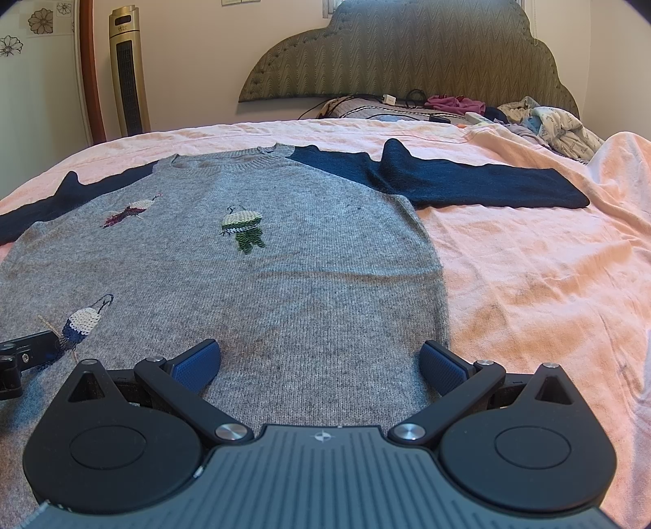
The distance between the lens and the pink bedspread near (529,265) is 19.0cm.
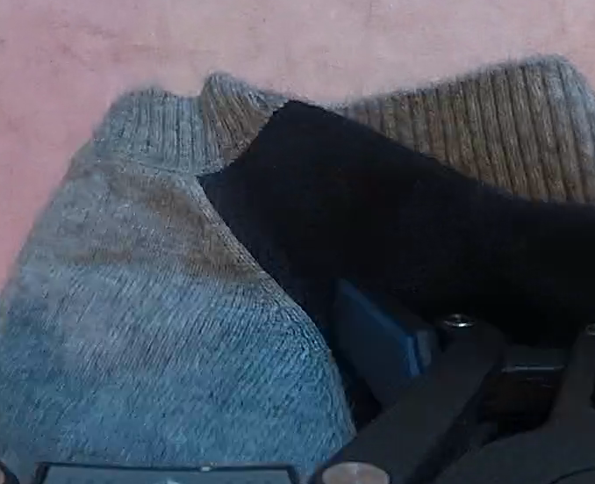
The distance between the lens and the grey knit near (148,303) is 13.4cm.
